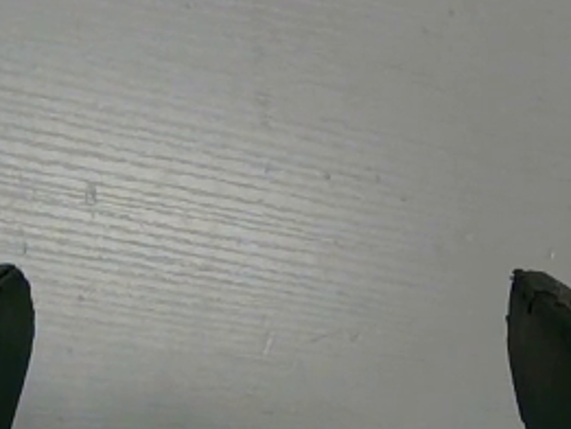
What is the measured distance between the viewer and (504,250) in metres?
0.311

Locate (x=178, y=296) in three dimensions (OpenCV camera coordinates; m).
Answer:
(-0.034, 0.026, 0.273)

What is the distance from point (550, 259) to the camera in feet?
1.039

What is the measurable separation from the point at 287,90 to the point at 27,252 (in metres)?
0.101

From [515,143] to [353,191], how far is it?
2.71 inches

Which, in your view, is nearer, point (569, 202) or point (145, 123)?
point (145, 123)

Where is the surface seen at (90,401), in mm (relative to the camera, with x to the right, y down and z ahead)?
(-59, 56, 261)

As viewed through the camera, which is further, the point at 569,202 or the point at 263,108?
the point at 569,202

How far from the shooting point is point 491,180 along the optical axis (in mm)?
314

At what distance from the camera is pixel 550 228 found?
318mm

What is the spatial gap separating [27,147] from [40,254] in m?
0.033

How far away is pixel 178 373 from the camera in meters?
0.270

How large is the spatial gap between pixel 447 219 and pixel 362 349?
56 mm

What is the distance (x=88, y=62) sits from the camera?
0.902 ft

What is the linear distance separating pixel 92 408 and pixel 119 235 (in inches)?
2.09

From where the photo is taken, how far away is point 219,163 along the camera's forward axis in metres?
0.283

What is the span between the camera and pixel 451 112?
312 mm

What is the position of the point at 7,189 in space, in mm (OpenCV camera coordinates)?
(-84, -8, 262)

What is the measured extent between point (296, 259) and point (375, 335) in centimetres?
3.8

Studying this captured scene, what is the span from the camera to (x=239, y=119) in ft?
0.944
